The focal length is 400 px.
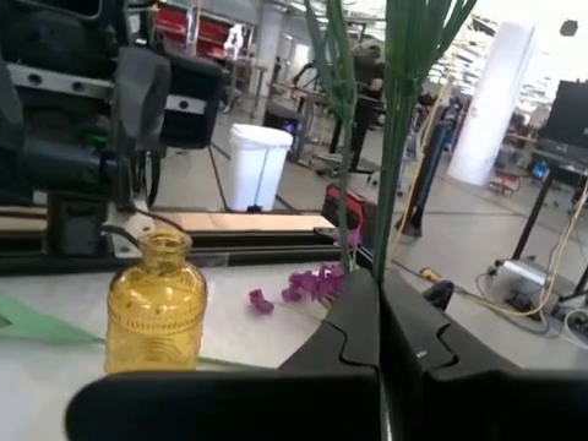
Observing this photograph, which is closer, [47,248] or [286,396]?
[286,396]

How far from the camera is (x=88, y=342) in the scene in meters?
0.35

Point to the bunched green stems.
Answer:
(391, 170)

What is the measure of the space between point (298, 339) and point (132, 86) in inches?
11.08

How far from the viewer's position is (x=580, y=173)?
253.8 centimetres

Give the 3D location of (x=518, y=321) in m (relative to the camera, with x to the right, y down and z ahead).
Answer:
(1.418, 0.639, 2.349)

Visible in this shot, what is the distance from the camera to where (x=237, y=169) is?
116.48 inches

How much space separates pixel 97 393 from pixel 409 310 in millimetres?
57

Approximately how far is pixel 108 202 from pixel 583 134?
3.07m

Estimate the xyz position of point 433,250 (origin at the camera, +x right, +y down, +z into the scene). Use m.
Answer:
(1.158, 0.249, 3.188)

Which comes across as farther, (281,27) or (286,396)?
(281,27)

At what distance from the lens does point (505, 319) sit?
2.35m

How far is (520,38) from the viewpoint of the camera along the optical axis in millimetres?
4108

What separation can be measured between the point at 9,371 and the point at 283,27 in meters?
4.68

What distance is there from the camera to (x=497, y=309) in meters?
2.45

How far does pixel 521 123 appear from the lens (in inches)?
174.73

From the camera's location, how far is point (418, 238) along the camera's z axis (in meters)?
3.40

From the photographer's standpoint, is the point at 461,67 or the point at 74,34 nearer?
the point at 74,34
